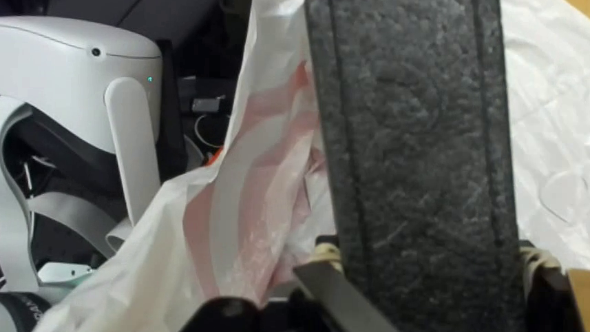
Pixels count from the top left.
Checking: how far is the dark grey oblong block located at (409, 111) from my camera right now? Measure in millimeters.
137
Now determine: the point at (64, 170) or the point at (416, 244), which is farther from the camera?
point at (64, 170)
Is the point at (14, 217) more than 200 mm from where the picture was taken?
yes
